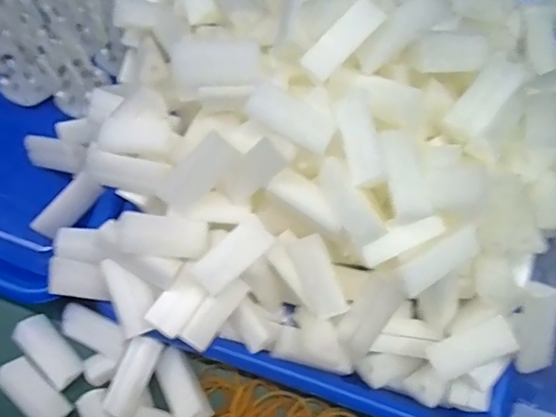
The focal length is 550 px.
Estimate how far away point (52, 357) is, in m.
0.320
